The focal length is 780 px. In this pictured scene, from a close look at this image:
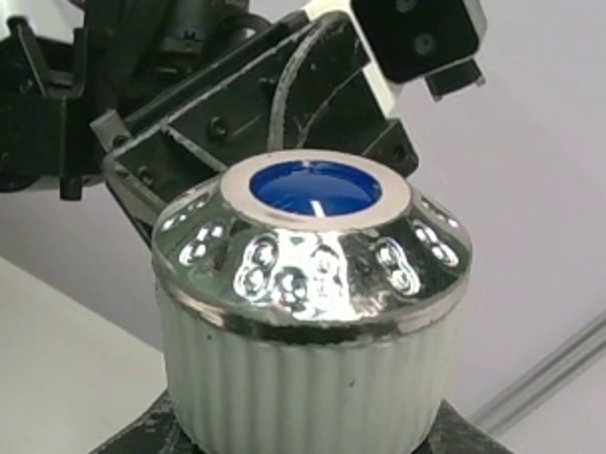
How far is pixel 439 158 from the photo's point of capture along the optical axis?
823mm

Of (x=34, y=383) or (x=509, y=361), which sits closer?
(x=34, y=383)

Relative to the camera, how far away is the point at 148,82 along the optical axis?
349mm

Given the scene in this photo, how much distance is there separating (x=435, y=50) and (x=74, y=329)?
0.535 meters

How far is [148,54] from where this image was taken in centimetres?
34.0

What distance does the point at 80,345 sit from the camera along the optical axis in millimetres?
726

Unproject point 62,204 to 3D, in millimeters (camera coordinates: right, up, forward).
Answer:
(-245, 22, 800)

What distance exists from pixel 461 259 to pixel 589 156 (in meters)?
0.812

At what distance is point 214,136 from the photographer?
0.850ft

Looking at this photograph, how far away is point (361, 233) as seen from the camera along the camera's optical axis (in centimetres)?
8.4

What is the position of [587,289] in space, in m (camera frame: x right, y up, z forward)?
(0.344, -0.077, 0.933)

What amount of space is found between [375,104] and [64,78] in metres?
0.158

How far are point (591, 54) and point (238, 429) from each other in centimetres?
78.2

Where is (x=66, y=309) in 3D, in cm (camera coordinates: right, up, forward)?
(-22.9, -8.1, 75.4)

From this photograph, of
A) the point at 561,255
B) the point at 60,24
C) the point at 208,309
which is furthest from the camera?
the point at 561,255

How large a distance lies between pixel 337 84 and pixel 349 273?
0.199m

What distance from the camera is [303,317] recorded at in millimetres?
78

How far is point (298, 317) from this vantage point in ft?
0.256

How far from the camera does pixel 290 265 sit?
0.268ft

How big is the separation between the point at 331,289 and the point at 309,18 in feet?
0.750

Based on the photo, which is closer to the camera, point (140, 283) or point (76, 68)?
point (76, 68)

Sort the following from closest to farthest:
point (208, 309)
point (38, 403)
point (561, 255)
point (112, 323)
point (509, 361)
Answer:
point (208, 309) < point (38, 403) < point (112, 323) < point (561, 255) < point (509, 361)

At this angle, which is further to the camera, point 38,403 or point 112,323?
point 112,323
